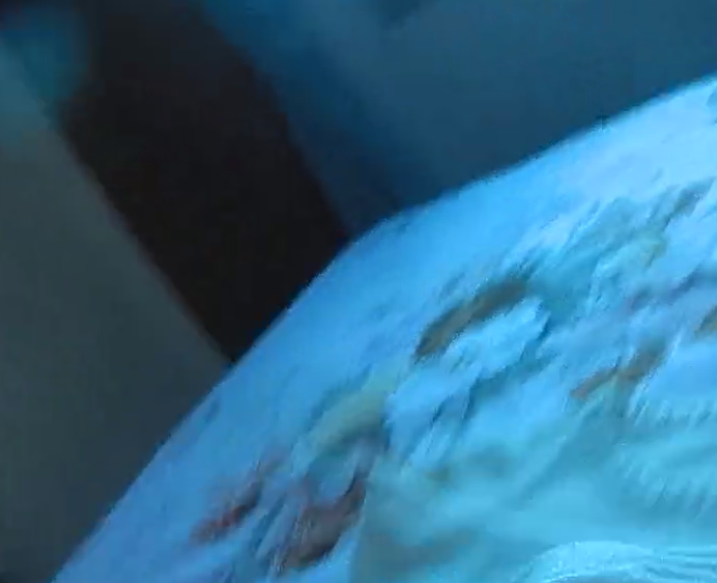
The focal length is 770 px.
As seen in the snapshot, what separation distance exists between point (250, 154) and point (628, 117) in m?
1.492

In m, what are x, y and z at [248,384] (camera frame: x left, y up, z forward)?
(0.139, -0.112, 0.962)

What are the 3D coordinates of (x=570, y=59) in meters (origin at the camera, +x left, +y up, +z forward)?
(-0.473, 0.572, 1.754)

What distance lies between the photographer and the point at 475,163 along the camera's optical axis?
1.994 meters

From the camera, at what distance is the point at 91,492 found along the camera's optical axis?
7.930 feet

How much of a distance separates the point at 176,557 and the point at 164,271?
7.588 ft

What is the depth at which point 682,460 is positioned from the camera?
0.288 metres

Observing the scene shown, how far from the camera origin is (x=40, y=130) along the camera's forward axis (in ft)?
8.900

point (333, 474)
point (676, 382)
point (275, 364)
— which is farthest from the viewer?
point (275, 364)

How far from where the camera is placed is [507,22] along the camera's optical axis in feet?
5.935

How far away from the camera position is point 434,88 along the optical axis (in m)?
1.976

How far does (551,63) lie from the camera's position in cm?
178.2

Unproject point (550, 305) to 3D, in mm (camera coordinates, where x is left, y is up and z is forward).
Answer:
(-137, -9, 547)

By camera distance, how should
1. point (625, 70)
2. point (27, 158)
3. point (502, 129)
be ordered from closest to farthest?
point (625, 70)
point (502, 129)
point (27, 158)

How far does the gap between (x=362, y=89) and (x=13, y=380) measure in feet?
4.625

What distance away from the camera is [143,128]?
2.516 m

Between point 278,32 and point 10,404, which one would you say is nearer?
point 278,32

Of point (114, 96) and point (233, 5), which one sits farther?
point (114, 96)

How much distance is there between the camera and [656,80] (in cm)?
165.9

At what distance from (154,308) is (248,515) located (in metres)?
2.327

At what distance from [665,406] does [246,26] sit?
74.22 inches

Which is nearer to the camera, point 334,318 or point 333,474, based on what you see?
point 333,474

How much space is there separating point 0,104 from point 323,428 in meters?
2.557
